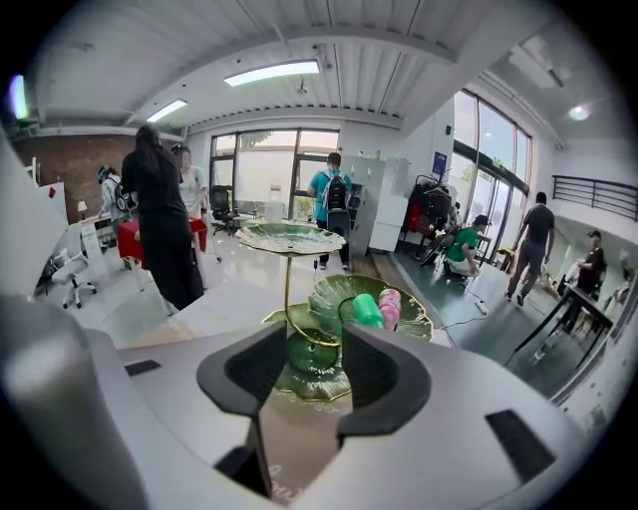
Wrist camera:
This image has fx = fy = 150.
<question>Find which of pixel column 397, row 269 and pixel column 275, row 172 lies farther from the camera.</question>
<answer>Pixel column 275, row 172 sits farther back.</answer>
<question>Roughly how far is pixel column 340, row 215 from pixel column 388, row 189 in the actual scene?</question>
<answer>Approximately 1.26 meters.</answer>
<question>Estimate how far from the lens pixel column 413, row 125 is.</question>
<answer>Roughly 1.90 meters from the viewpoint.</answer>
<question>Between pixel column 308, row 125 and pixel column 413, row 125, what's the distance?</question>
<answer>~2.10 meters</answer>
<question>How far does pixel column 308, row 125 lie from the point of view of this shot?</question>
<answer>Roughly 2.70 meters from the viewpoint.</answer>
<question>Depth estimate for pixel column 388, row 189, please.</question>
<answer>Pixel column 388, row 189 sits about 2.42 meters away.</answer>
